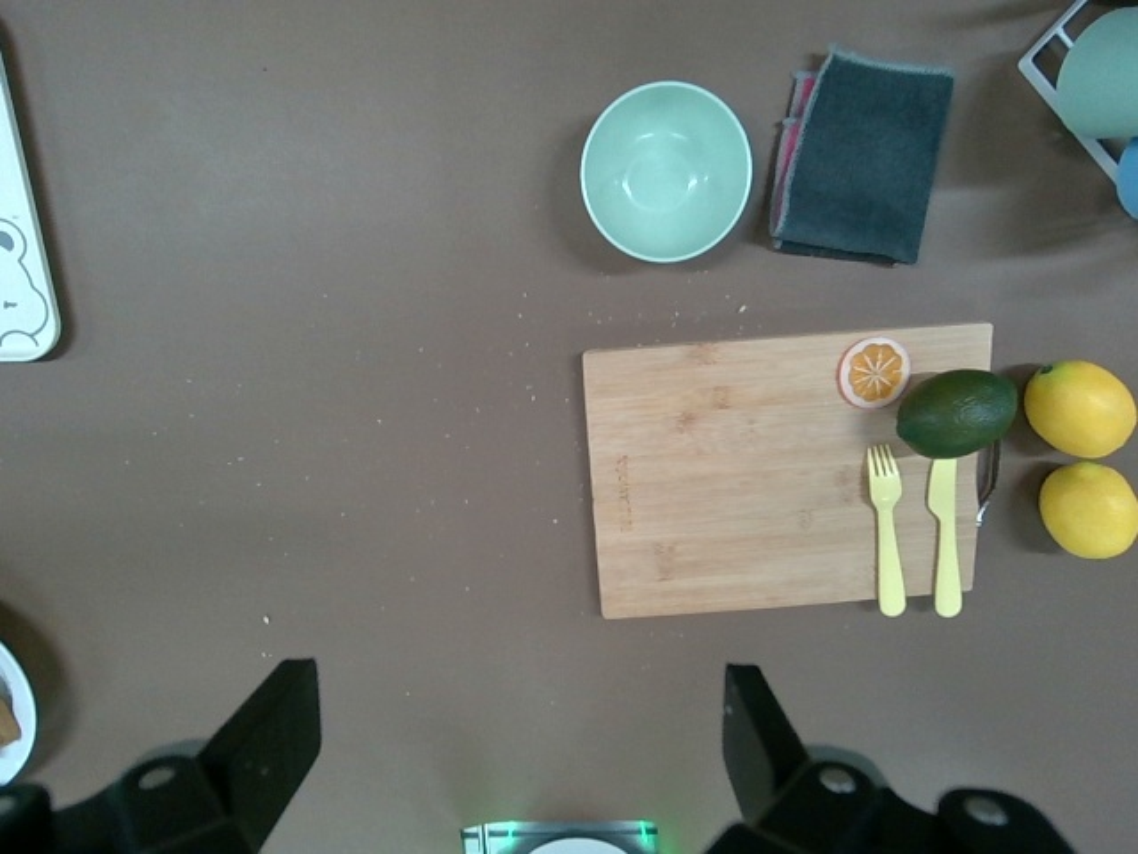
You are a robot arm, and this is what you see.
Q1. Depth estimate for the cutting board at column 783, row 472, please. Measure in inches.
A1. Depth: 22.6 inches.

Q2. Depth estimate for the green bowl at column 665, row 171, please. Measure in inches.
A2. Depth: 20.4 inches.

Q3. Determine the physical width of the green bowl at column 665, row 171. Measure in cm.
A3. Close to 12.0 centimeters.

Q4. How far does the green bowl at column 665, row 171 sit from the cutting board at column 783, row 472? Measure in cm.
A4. It comes to 25.9 centimeters.

